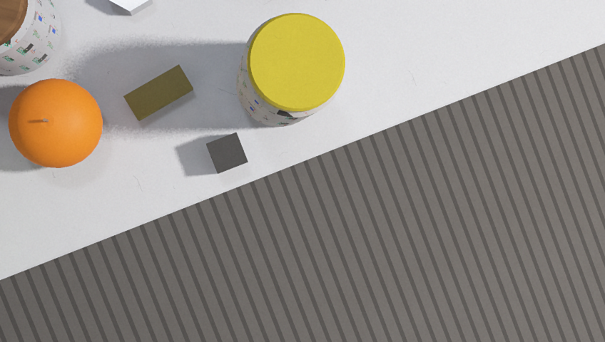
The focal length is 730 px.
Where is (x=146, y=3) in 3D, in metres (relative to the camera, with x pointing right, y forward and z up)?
(-0.139, 0.648, 0.149)

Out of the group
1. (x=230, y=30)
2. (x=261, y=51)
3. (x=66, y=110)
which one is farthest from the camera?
(x=230, y=30)

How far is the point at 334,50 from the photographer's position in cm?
53.6

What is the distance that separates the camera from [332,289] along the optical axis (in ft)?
4.763

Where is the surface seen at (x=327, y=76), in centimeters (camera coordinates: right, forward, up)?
(1.9, 53.5, 7.0)

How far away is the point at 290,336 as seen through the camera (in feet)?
4.727

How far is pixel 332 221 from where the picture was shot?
1452mm

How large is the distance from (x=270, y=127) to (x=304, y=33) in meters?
0.157

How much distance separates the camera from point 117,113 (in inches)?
25.86

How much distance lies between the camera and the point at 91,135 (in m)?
0.604

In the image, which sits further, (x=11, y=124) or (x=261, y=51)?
(x=11, y=124)

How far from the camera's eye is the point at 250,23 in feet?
2.206

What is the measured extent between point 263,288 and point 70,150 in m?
0.883

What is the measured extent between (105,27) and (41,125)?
0.123 meters

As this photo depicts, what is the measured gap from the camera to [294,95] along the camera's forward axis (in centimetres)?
53.2

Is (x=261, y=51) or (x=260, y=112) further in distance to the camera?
(x=260, y=112)

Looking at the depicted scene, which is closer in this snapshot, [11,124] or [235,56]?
[11,124]

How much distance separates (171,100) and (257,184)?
78.8 cm

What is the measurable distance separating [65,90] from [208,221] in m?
0.843

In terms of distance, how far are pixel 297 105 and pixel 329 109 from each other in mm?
153

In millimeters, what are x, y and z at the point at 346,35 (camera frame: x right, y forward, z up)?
(41, 684, 127)

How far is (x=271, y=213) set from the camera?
1436mm

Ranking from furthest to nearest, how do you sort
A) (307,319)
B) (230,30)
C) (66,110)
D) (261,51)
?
(307,319)
(230,30)
(66,110)
(261,51)
